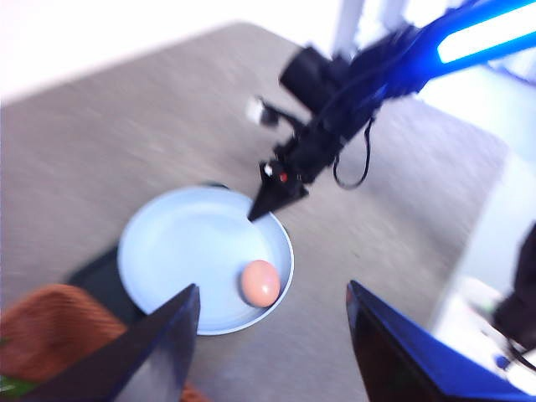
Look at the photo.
How wide is the pinkish-brown egg from the gripper's point of view, in m?
Answer:
Close to 0.047 metres.
Tell me how far into the scene the pinkish-brown egg sits, measured from the camera. In m, please.
Answer:
Looks like 0.467 metres.
